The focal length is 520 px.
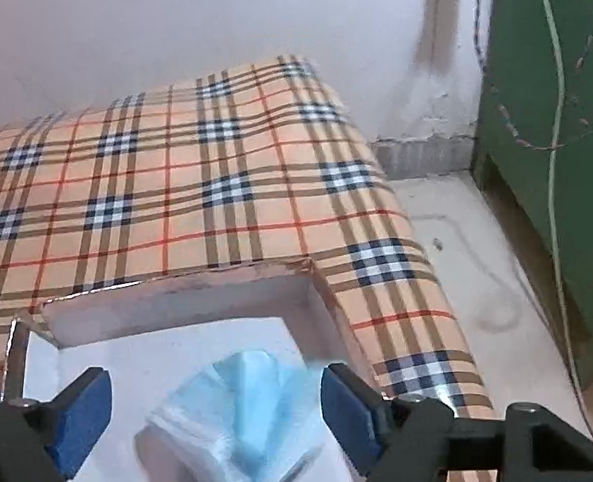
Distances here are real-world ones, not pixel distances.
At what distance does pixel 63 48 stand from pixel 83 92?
101 millimetres

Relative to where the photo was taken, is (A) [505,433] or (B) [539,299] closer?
(A) [505,433]

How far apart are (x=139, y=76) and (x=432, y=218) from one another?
2.119 feet

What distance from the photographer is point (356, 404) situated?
0.110 meters

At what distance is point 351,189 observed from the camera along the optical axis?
412mm

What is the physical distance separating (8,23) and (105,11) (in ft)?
0.631

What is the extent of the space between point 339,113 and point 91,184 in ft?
0.794

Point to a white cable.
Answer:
[551, 179]

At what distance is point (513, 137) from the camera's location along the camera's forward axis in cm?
93.5

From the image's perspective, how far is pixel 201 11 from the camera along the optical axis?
0.874 m

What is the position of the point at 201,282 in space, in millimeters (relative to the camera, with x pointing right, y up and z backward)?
(-57, -25, -314)

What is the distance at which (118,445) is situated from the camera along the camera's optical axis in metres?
0.250

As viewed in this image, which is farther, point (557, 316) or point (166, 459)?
point (557, 316)

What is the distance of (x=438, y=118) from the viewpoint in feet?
3.602

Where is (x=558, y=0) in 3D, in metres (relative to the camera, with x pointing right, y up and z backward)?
(0.422, 0.370, -0.689)

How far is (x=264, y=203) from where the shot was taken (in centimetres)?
39.8

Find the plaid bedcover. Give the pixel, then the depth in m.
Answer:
(72, 194), 0.419 m

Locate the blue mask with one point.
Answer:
(248, 419)

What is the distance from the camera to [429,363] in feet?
0.962

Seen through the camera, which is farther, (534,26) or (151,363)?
(534,26)

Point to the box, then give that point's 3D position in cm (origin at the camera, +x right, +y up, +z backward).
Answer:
[185, 299], at (-6.7, -3.6, -31.2)
